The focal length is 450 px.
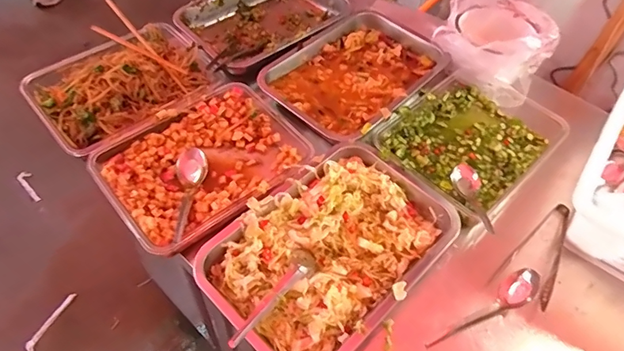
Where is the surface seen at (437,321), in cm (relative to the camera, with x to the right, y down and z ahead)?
(15.7, 18.4, 56.8)

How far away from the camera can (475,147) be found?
2.381ft

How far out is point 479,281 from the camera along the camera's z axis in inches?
23.97

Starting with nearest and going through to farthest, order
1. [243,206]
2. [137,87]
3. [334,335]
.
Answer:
1. [334,335]
2. [243,206]
3. [137,87]

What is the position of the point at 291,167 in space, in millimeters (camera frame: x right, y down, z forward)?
(-30, -12, 654)

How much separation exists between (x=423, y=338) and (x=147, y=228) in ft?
1.221

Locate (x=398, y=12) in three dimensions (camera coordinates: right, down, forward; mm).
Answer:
(182, -345, 957)

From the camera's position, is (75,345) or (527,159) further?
(75,345)

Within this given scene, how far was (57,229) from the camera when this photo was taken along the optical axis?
1501mm

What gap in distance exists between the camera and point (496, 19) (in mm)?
847

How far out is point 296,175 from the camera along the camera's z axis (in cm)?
63.1

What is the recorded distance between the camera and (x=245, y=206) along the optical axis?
0.587 m

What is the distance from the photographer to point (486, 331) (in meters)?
0.554

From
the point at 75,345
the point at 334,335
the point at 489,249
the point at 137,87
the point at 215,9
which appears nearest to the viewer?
the point at 334,335

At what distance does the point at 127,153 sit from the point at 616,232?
2.169 feet

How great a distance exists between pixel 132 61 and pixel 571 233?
2.291 feet

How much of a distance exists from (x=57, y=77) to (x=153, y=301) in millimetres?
825

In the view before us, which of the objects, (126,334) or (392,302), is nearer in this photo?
(392,302)

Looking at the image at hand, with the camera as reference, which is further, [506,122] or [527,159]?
[506,122]

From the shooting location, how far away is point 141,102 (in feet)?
2.364

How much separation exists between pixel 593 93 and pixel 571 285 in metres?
0.494

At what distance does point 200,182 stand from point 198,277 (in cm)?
16.1

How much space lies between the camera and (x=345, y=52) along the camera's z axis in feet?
2.771
